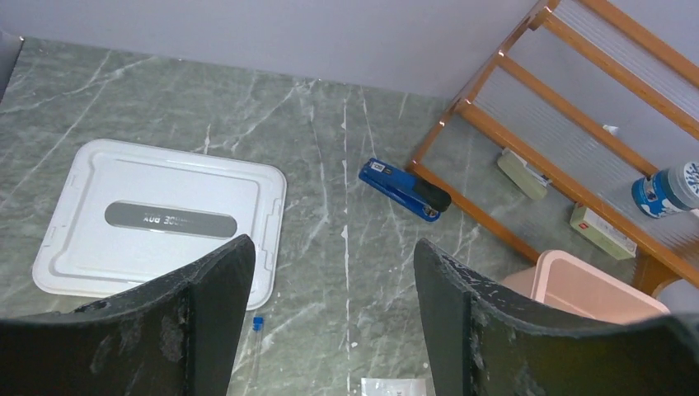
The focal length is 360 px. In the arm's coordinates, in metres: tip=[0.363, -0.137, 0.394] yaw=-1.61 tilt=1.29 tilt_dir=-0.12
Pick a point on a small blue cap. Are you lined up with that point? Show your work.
Small blue cap: at (258, 321)
Where the gripper would land, going straight down: (272, 314)
Gap right in the picture ≈ -0.019 m
Gap up in the picture ≈ -0.009 m
Picture right, in the arm's axes = (cos(yaw), sin(yaw)) = (cos(-1.61), sin(-1.61)) = (-0.039, -0.999)
Picture up, in the arm's axes = (-sin(yaw), cos(yaw)) = (0.999, -0.039)
Move = gap right × picture right + gap up × picture up = -0.019 × (-0.039, -0.999) + (-0.009) × (0.999, -0.039) = (-0.008, 0.019) m
New position = tip + move = (0.363, -0.137) + (-0.008, 0.019) = (0.355, -0.118) m
Distance to move = √((-0.008)² + 0.019²) = 0.021 m
Lined up (within 0.02 m)? 0.021 ≥ 0.02, so no
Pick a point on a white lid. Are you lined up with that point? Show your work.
White lid: at (156, 204)
Where the gripper would land, going straight down: (272, 314)
Gap right in the picture ≈ -0.173 m
Gap up in the picture ≈ 0.139 m
Picture right, in the arm's axes = (cos(yaw), sin(yaw)) = (cos(-1.61), sin(-1.61)) = (-0.039, -0.999)
Picture up, in the arm's axes = (-sin(yaw), cos(yaw)) = (0.999, -0.039)
Move = gap right × picture right + gap up × picture up = -0.173 × (-0.039, -0.999) + 0.139 × (0.999, -0.039) = (0.146, 0.167) m
New position = tip + move = (0.363, -0.137) + (0.146, 0.167) = (0.509, 0.030) m
Distance to move = √(0.146² + 0.167²) = 0.222 m
Lined up (within 0.02 m)? 0.222 ≥ 0.02, so no
